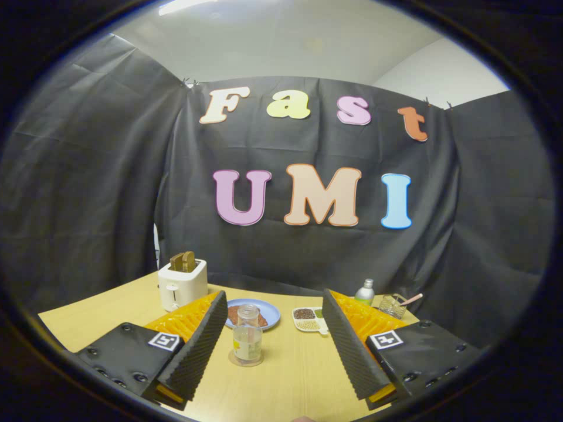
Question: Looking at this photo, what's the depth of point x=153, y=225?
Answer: about 0.926 m

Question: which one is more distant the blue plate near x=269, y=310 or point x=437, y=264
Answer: point x=437, y=264

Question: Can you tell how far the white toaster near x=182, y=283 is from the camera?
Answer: about 0.457 m

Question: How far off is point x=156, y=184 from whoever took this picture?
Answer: about 0.934 m

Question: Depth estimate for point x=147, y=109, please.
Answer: about 0.727 m

